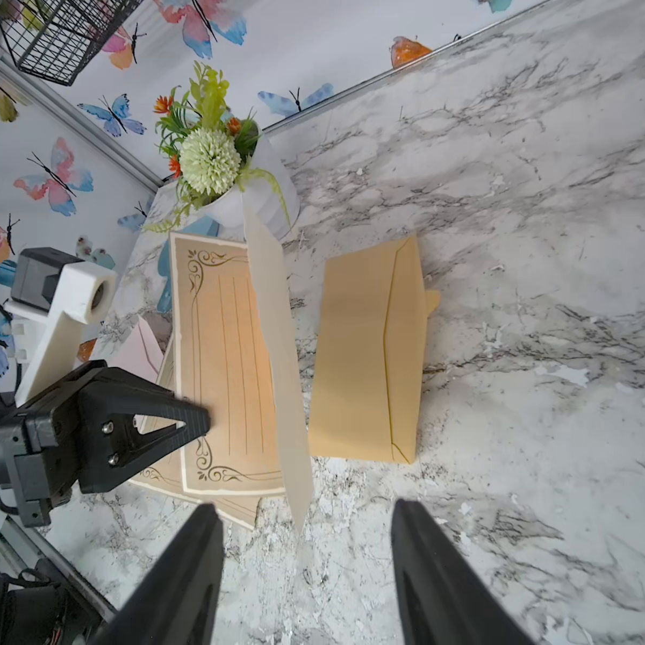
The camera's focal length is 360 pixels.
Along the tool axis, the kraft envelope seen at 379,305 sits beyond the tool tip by 10 inches.
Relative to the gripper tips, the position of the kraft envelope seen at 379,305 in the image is higher.
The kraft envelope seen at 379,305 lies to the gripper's right.
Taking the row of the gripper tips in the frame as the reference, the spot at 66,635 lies below it.
